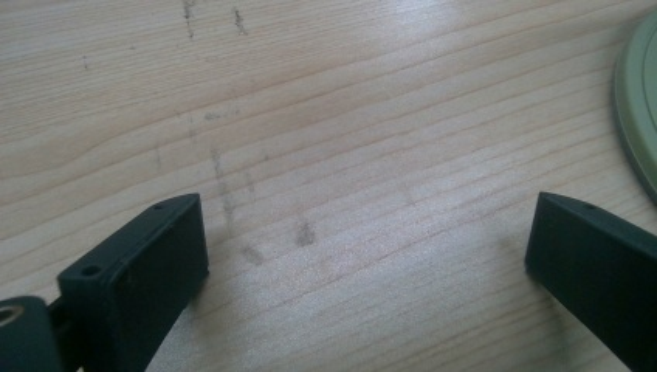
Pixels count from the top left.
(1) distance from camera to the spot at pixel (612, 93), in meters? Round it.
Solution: 0.13
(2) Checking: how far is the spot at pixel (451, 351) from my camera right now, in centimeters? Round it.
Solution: 9
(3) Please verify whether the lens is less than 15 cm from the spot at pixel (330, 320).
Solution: Yes
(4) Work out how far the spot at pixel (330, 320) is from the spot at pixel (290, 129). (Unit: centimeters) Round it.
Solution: 7
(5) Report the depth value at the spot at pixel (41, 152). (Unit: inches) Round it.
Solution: 5
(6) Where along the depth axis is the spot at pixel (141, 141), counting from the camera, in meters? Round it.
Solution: 0.12
